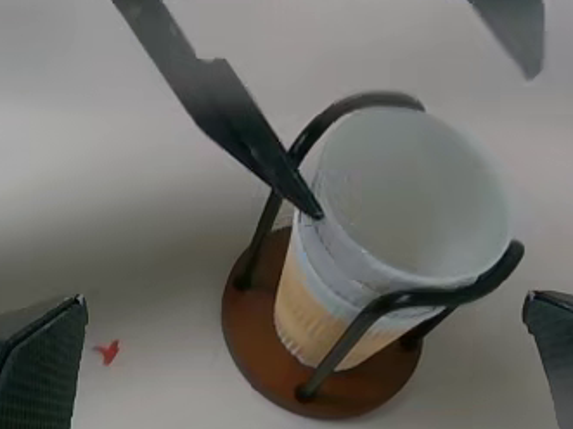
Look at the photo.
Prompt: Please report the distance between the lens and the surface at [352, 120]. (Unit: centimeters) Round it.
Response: Roughly 26 centimeters.

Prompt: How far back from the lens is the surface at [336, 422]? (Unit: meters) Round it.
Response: About 0.32 meters from the camera.

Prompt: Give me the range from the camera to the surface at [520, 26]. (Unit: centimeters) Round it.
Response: Roughly 19 centimeters from the viewpoint.

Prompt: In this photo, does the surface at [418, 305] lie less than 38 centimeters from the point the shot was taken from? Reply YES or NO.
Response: YES

